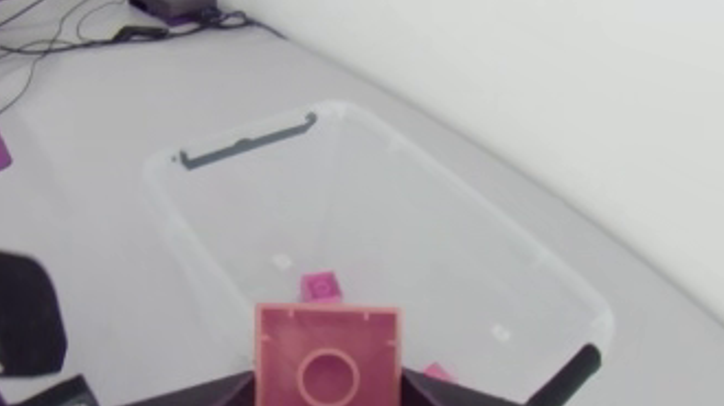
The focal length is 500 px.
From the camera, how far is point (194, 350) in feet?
1.335

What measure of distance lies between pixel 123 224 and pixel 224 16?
2.064 feet

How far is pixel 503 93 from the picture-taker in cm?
68.1

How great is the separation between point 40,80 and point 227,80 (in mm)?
353

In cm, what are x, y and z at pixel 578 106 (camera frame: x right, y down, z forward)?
(28.4, -13.1, 60.8)

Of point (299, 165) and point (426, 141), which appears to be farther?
point (426, 141)

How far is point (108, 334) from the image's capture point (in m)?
0.402

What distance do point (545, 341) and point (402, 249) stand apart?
5.66 inches

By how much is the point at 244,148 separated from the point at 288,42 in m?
0.624

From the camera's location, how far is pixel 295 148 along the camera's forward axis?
408mm

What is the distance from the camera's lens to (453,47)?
710mm

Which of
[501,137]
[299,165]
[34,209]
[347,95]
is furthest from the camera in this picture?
[347,95]

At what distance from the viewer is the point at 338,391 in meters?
0.095

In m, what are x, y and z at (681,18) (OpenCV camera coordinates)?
(0.366, -0.220, 0.461)

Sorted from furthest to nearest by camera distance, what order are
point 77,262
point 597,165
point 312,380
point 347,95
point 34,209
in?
point 347,95 > point 597,165 > point 34,209 > point 77,262 > point 312,380

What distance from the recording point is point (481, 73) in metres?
0.693

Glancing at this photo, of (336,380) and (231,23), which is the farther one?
(231,23)

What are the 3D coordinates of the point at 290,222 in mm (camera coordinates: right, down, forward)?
(-67, 18, 464)

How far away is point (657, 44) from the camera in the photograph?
0.497 m

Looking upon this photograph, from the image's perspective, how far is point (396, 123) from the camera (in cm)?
74.9

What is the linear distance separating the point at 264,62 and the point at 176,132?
26.8 centimetres

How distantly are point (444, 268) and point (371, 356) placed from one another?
0.294 metres

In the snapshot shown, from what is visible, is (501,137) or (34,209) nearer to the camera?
(34,209)
